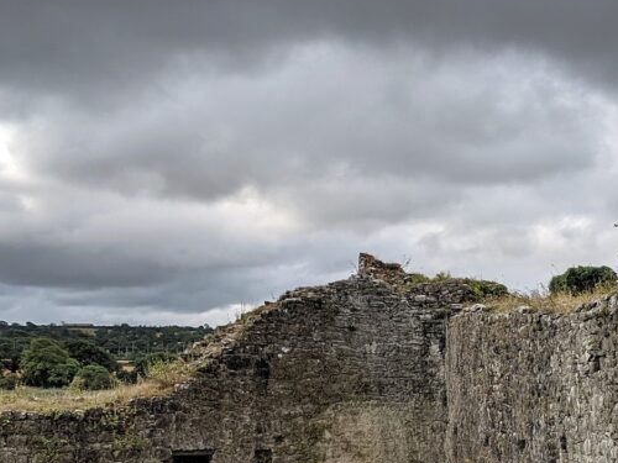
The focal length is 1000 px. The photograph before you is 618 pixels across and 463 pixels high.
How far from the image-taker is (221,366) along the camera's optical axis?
18.7m

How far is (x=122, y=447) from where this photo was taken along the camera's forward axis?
17.9m

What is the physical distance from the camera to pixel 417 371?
64.2 feet

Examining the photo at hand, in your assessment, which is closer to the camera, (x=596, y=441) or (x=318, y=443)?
(x=596, y=441)

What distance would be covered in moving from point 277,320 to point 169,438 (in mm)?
3018

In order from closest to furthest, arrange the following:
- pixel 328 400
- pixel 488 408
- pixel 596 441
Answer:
1. pixel 596 441
2. pixel 488 408
3. pixel 328 400

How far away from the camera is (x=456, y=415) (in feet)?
60.3

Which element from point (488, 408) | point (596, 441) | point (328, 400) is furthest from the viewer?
point (328, 400)

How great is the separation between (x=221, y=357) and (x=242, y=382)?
62cm

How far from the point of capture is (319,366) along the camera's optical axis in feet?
63.1

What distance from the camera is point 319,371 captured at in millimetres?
19209

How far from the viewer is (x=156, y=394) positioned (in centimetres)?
1832

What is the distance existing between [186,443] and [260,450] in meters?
1.41

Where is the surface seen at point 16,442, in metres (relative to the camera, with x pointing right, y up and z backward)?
(-5.07, -3.68, -17.51)

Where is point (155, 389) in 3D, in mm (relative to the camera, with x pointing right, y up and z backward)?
(-2832, -2930, -18536)

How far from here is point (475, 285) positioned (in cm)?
2005

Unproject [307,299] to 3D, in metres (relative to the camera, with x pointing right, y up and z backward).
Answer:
(-0.03, -1.33, -19.47)

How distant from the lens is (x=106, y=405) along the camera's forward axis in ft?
59.1

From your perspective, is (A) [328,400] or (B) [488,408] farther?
(A) [328,400]

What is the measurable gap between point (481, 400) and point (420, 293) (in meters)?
3.75

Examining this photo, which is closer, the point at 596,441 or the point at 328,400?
the point at 596,441

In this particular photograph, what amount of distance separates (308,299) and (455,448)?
402 centimetres

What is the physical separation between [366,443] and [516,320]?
210 inches
